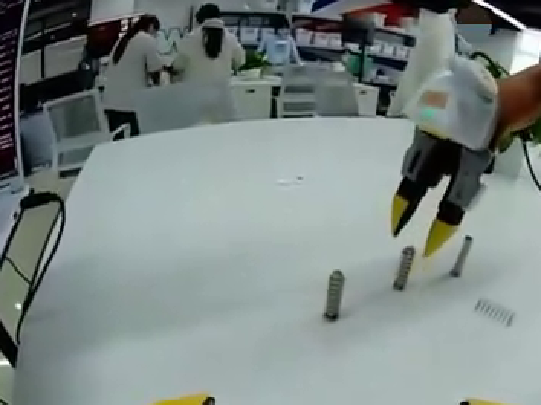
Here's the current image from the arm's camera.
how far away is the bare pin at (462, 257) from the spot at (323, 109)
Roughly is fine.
249 cm
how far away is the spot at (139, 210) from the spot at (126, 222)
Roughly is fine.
4 cm
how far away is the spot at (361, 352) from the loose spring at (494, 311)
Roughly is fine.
19 cm
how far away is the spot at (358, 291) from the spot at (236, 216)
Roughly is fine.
24 cm
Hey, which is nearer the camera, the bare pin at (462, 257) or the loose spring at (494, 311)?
the loose spring
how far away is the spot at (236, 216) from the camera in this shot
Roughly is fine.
52 cm
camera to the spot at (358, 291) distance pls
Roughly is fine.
35 cm
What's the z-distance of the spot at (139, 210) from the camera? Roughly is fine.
55 cm
